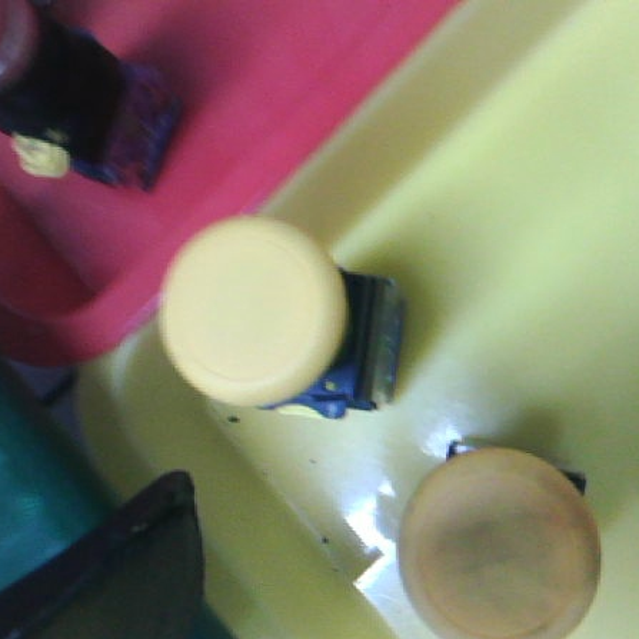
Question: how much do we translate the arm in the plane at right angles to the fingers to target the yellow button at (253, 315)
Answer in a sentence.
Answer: Shift it 36 mm to the left and 24 mm up.

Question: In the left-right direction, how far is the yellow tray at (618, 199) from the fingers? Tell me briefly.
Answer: Something like 55 mm to the right.

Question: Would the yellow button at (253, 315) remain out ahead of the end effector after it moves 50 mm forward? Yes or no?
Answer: no

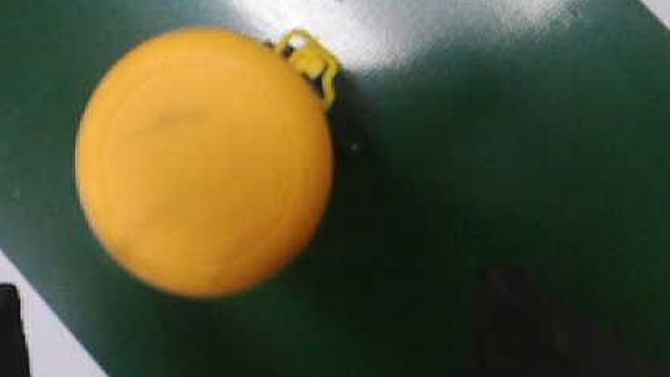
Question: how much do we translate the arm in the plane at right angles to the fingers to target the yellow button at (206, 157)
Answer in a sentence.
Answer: Shift it 8 mm to the left and 28 mm up.

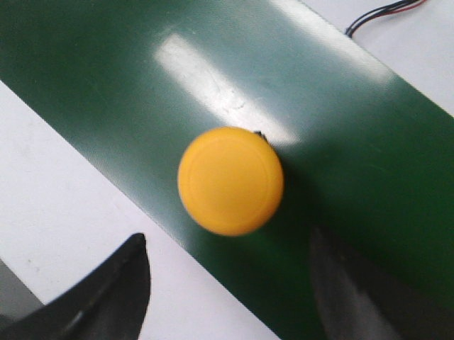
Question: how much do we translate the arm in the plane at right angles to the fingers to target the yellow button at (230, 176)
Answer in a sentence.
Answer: Shift it 1 mm to the left and 24 mm up.

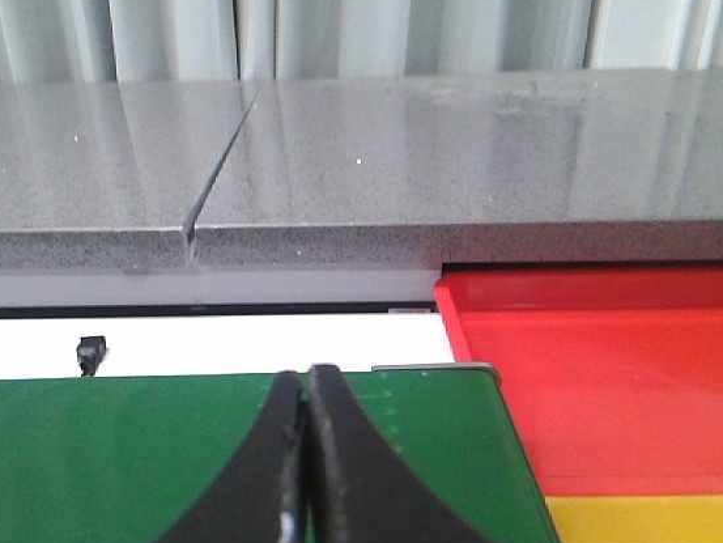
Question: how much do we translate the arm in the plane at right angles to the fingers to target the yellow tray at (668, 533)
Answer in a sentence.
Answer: Shift it 201 mm to the right and 208 mm down.

